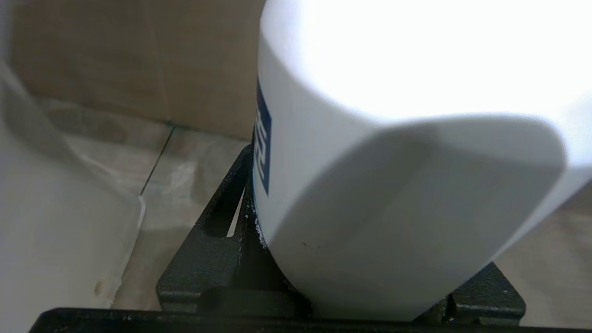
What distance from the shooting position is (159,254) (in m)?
0.42

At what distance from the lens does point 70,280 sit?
0.996ft

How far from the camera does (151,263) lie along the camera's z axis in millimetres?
405

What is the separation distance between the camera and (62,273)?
0.980 feet

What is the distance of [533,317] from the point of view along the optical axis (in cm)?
41.3

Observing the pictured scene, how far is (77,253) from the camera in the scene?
0.31 m

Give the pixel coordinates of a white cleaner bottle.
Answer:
(369, 161)

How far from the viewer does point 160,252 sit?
1.371 feet
